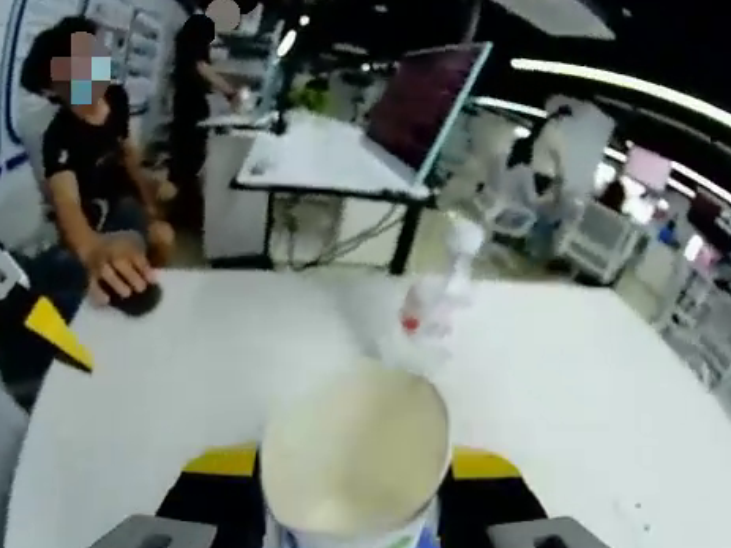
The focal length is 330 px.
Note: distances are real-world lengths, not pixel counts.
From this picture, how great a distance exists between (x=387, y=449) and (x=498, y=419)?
280mm

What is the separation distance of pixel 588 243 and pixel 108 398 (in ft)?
9.04

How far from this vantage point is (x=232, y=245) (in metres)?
1.83

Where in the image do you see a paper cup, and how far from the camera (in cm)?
(354,471), 9.0 cm

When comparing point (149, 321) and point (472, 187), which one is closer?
point (149, 321)

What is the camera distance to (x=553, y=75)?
12.384ft

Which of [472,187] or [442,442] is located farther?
[472,187]

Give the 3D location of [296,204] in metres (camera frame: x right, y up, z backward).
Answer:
(-0.566, 0.579, -2.680)

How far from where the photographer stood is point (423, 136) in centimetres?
46.1

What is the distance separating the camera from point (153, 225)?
3.470ft

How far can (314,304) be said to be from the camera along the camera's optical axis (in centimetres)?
43.2

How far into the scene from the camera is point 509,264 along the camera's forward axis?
2.81 meters

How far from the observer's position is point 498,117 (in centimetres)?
420.0

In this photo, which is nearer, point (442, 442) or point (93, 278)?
point (442, 442)

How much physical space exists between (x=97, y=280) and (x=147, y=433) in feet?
0.73

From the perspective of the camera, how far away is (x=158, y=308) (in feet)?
1.14

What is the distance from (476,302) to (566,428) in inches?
10.31

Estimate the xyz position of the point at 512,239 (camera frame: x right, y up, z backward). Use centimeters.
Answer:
(128.9, 32.0, -273.4)
